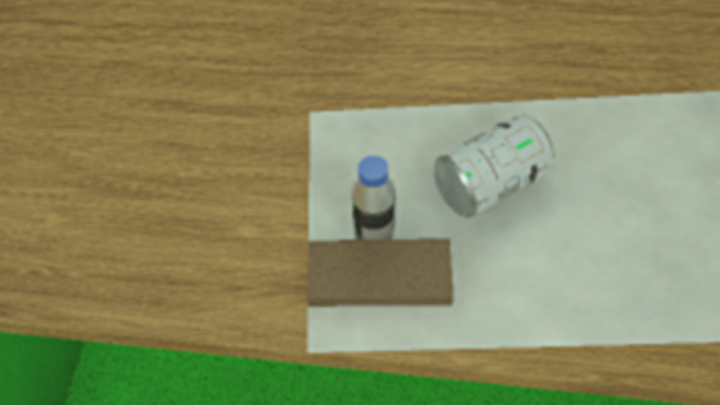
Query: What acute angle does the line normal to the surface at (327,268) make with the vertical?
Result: 0°
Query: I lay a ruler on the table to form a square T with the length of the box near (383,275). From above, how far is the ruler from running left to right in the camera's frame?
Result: 88°
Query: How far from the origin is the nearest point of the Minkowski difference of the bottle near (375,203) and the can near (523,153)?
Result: 0.06m
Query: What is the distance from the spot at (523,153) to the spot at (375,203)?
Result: 0.17m
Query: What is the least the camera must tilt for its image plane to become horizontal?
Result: 36°
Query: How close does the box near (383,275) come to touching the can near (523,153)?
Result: 0.03m
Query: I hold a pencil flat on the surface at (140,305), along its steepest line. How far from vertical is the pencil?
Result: 90°
